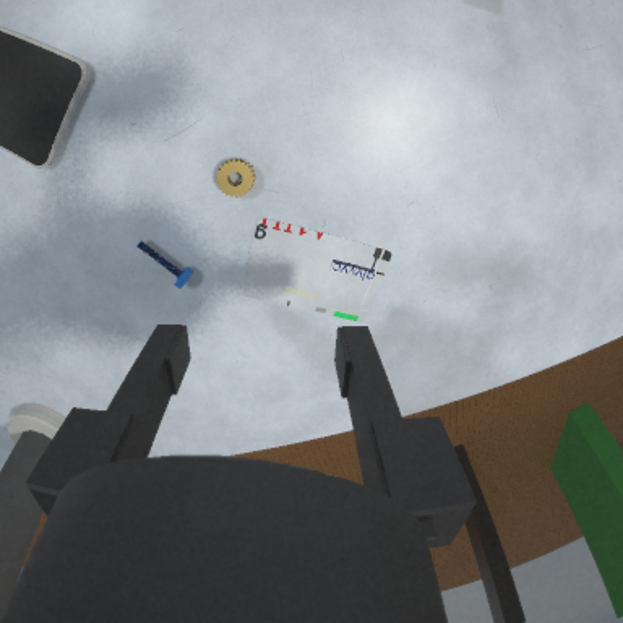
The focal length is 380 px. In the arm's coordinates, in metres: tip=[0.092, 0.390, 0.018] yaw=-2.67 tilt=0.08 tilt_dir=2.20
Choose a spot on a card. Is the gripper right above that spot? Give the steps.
Card: pixel (313, 270)
Spot straight below the gripper: (267, 264)
Gap right in the image ~ 0.029 m
Gap up in the image ~ -0.004 m
Image right, in the arm's axes = (cos(yaw), sin(yaw)) = (cos(-2.67), sin(-2.67)) = (-0.891, -0.454)
Image up, in the arm's axes = (-sin(yaw), cos(yaw)) = (0.454, -0.891)
Move = gap right * image right + gap up * image up = 0.029 * (-0.891, -0.454) + (-0.004) * (0.454, -0.891) = (-0.028, -0.010) m
Goal = tip + move = (0.092, 0.390) + (-0.028, -0.010) = (0.064, 0.380) m
Length of the move = sqrt((-0.028)**2 + (-0.010)**2) = 0.030 m
Lined up (within 0.02 m)? 0.030 >= 0.02, so no
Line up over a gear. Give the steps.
Gear: pixel (229, 182)
Spot straight below the gripper: (267, 264)
Gap right in the image ~ -0.020 m
Gap up in the image ~ 0.053 m
Image right, in the arm's axes = (cos(yaw), sin(yaw)) = (cos(-2.67), sin(-2.67)) = (-0.891, -0.454)
Image up, in the arm's axes = (-sin(yaw), cos(yaw)) = (0.454, -0.891)
Move = gap right * image right + gap up * image up = -0.020 * (-0.891, -0.454) + 0.053 * (0.454, -0.891) = (0.042, -0.038) m
Goal = tip + move = (0.092, 0.390) + (0.042, -0.038) = (0.134, 0.352) m
Length of the move = sqrt(0.042**2 + (-0.038)**2) = 0.057 m
Lined up before moving (within 0.02 m)? 0.057 >= 0.02, so no
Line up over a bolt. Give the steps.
Bolt: pixel (166, 263)
Spot straight below the gripper: (267, 264)
Gap right in the image ~ -0.062 m
Gap up in the image ~ 0.005 m
Image right, in the arm's axes = (cos(yaw), sin(yaw)) = (cos(-2.67), sin(-2.67)) = (-0.891, -0.454)
Image up, in the arm's axes = (-sin(yaw), cos(yaw)) = (0.454, -0.891)
Move = gap right * image right + gap up * image up = -0.062 * (-0.891, -0.454) + 0.005 * (0.454, -0.891) = (0.058, 0.024) m
Goal = tip + move = (0.092, 0.390) + (0.058, 0.024) = (0.150, 0.414) m
Length of the move = sqrt(0.058**2 + 0.024**2) = 0.063 m
Lined up before moving (within 0.02 m)? 0.063 >= 0.02, so no
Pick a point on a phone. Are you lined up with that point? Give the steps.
Phone: pixel (2, 85)
Spot straight below the gripper: (267, 264)
Gap right in the image ~ -0.164 m
Gap up in the image ~ 0.132 m
Image right, in the arm's axes = (cos(yaw), sin(yaw)) = (cos(-2.67), sin(-2.67)) = (-0.891, -0.454)
Image up, in the arm's axes = (-sin(yaw), cos(yaw)) = (0.454, -0.891)
Move = gap right * image right + gap up * image up = -0.164 * (-0.891, -0.454) + 0.132 * (0.454, -0.891) = (0.206, -0.043) m
Goal = tip + move = (0.092, 0.390) + (0.206, -0.043) = (0.298, 0.347) m
Length of the move = sqrt(0.206**2 + (-0.043)**2) = 0.210 m
Lined up (within 0.02 m)? 0.210 >= 0.02, so no
